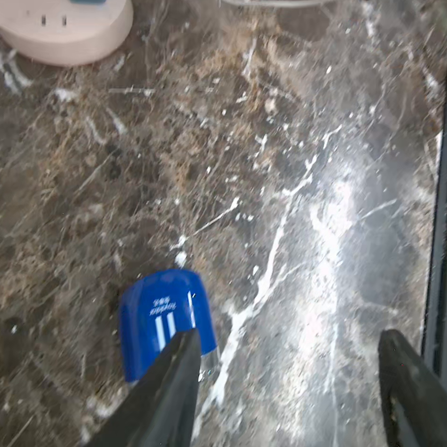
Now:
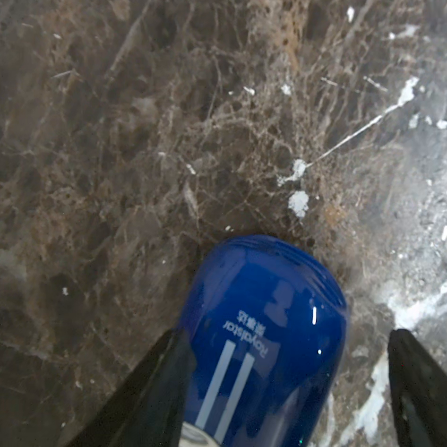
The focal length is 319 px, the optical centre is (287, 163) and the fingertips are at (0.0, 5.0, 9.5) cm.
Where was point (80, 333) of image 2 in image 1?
[18, 361]
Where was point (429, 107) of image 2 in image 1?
[244, 210]
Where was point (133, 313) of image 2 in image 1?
[65, 339]
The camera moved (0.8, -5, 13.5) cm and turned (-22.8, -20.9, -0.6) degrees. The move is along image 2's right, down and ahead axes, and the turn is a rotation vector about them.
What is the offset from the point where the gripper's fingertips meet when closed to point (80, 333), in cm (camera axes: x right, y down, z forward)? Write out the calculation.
Match in image 1: (18, 361)
Lens distortion: small
Without the rotation = (18, 361) rotated by (22.8, 20.9, 0.6) degrees = (195, 192)
Parallax in y = 192 - 333 = -141 px
Pixels from centre = 192 - 163 = 29 px
Depth = (focal length · move down - pixels from centre · move ahead) / parallax = (319 · (-5) - 29 · 13.5) / (-141) = (-1595 - 391.5) / (-141) = -1986.5 / (-141) = 14.1 cm
Right of the camera ≈ -9.2 cm
Down from the camera ≈ 7.1 cm
Offset = (right, down, depth) - fingertips = (-9.2, 7.1, 14.1) - (0.0, 5.0, 9.5) = (-9.2, 2.1, 4.6) cm
Between the fingers? no
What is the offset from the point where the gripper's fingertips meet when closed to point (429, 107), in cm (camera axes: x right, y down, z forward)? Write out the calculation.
Match in image 1: (244, 210)
Lens distortion: small
Without the rotation = (244, 210) rotated by (22.8, 20.9, 0.6) degrees = (364, 79)
Parallax in x = 364 - 429 = -65 px
Pixels from centre = 364 - 287 = 77 px
Depth = (focal length · move right - pixels from centre · move ahead) / parallax = (319 · 0.8 - 77 · 13.5) / (-65) = (255.2 - 1039.5) / (-65) = -784.3 / (-65) = 12.1 cm
Right of the camera = (x - centre x) · depth / focal length = (429 - 287) · 12.1 / 319 = 5.4 cm
Down from the camera = (y - centre y) · depth / focal length = (107 - 163) · 12.1 / 319 = -2.1 cm
Offset = (right, down, depth) - fingertips = (5.4, -2.1, 12.1) - (0.0, 5.0, 9.5) = (5.4, -7.1, 2.6) cm
Between the fingers? no
